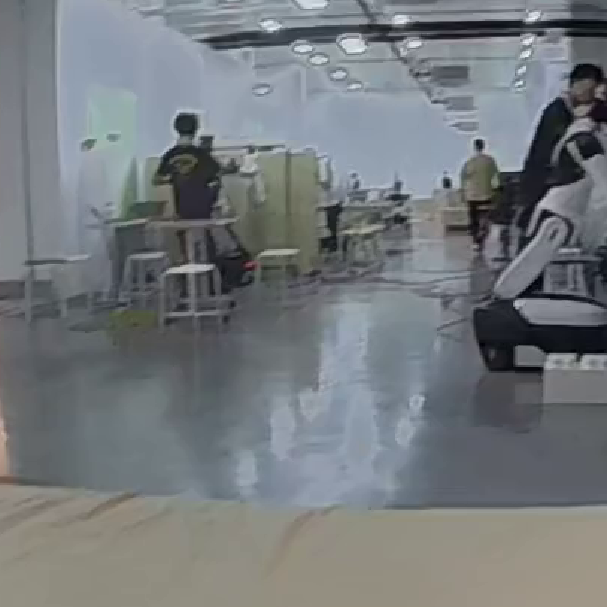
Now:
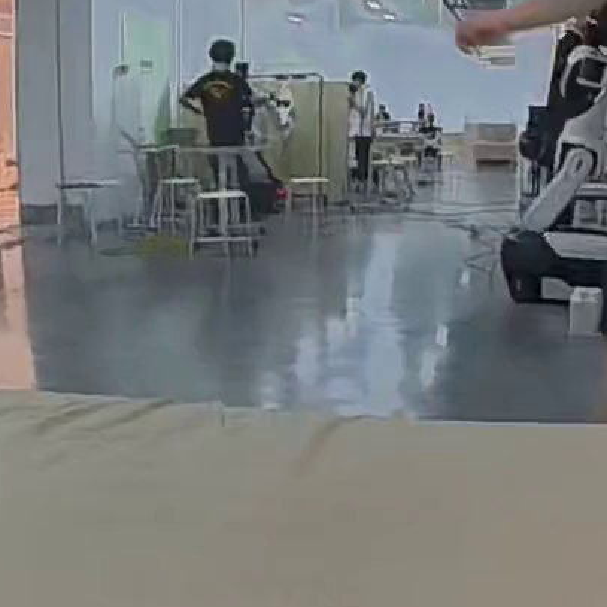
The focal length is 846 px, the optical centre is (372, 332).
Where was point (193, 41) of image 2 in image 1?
[158, 114]
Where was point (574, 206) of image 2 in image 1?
[547, 272]
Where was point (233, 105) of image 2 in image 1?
[199, 178]
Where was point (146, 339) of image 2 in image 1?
[118, 416]
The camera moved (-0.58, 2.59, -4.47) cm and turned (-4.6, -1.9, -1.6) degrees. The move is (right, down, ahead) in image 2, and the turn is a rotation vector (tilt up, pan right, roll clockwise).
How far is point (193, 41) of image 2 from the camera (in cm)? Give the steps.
Same point in image 1: (158, 114)
Lens distortion: too large to triangulate
Depth ≈ 744.8 cm
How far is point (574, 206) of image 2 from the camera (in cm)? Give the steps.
Same point in image 1: (547, 272)
Lens distortion: small
Corrected for the turn = (547, 272) rotated by (4.6, 1.9, 1.6) degrees = (581, 208)
Shift in x = 581 − 574 = 7 px, too small to triangulate
Depth ≈ 420.7 cm
